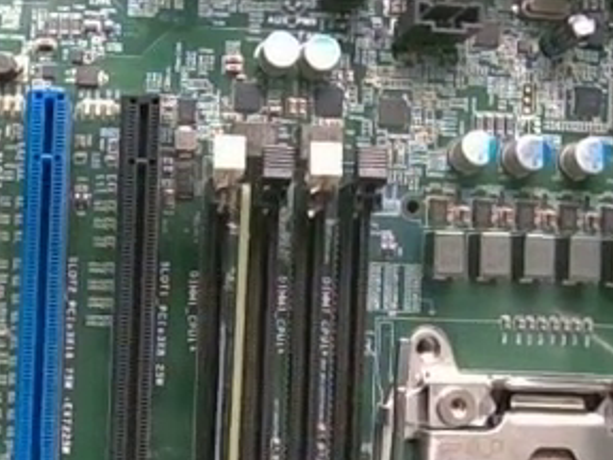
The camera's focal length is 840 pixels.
The range from the camera to point (301, 414) is 191 millimetres.
Point (79, 3) lies at roughly 191 millimetres from the camera.
The estimated depth of point (499, 333) from the camera is 205 millimetres.
The z-distance from the camera to the ram at (235, 384) is 179 millimetres.
Point (503, 371) sits 204 millimetres from the camera.
From the lens, point (607, 260) is about 208 millimetres away.
